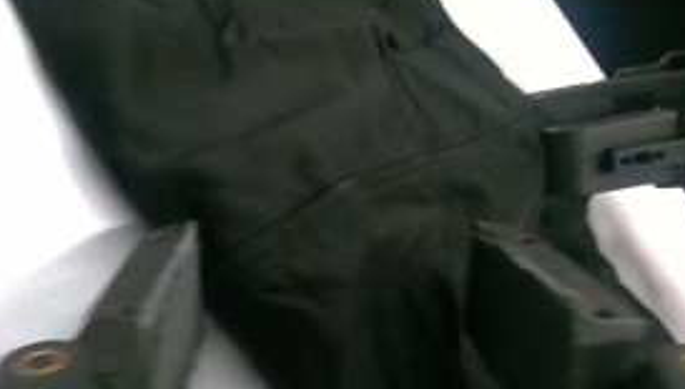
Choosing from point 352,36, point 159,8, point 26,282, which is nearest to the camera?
point 26,282

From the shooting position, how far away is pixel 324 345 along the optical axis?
0.306ft

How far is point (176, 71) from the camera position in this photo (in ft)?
0.347

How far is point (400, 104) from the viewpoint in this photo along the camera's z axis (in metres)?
0.158

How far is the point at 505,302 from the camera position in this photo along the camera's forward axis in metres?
0.091

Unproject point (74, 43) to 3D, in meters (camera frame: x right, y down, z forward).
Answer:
(-0.049, -0.027, 0.096)

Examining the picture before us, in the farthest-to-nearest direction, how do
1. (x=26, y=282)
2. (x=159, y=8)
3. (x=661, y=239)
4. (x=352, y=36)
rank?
(x=661, y=239), (x=352, y=36), (x=159, y=8), (x=26, y=282)

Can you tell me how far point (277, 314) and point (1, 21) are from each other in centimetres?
8.7

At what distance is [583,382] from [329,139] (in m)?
0.067

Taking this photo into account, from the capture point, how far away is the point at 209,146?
9.8cm

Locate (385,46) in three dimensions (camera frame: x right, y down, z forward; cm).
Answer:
(1.3, -4.6, 17.7)

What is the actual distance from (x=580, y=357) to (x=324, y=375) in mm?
41

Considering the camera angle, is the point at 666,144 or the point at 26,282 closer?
the point at 26,282

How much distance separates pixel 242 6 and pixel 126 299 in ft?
0.334

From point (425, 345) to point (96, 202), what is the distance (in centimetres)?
7.0

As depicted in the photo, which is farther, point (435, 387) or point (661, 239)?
point (661, 239)

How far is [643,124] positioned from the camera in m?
0.200

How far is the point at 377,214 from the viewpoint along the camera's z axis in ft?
0.375

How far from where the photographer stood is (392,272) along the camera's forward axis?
0.110m

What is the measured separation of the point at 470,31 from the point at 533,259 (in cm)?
23.6

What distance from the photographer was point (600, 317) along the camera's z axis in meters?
0.073

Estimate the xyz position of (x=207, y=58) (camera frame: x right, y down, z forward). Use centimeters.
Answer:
(-2.9, -2.9, 11.7)
